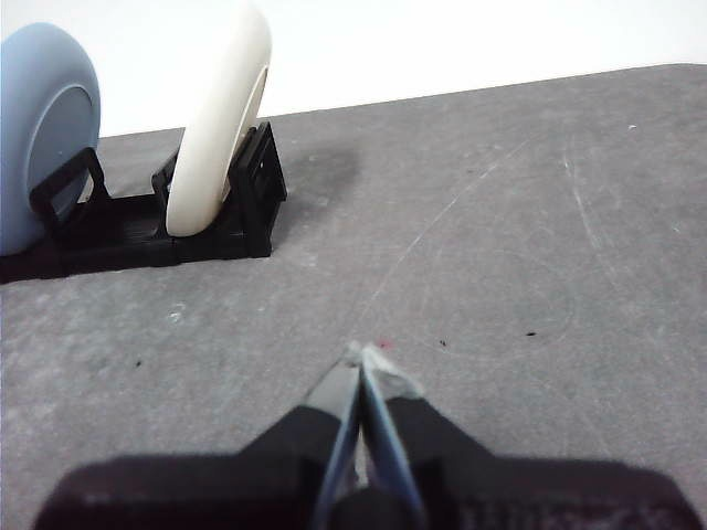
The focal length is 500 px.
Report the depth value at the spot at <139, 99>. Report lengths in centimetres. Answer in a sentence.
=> The camera is separated from the spot at <139, 99> by 74.6 cm.
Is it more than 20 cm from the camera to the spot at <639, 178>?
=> Yep
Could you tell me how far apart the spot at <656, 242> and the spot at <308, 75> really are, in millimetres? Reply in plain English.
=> Straight-line distance, the spot at <656, 242> to the spot at <308, 75>: 534 mm.
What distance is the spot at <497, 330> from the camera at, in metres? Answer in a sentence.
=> In camera coordinates, the spot at <497, 330> has a depth of 0.308 m.
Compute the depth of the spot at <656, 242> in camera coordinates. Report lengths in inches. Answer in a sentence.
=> From the lens, the spot at <656, 242> is about 14.2 in away.
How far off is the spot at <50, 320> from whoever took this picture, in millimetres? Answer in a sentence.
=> Along the camera's viewing axis, the spot at <50, 320> is 377 mm out.
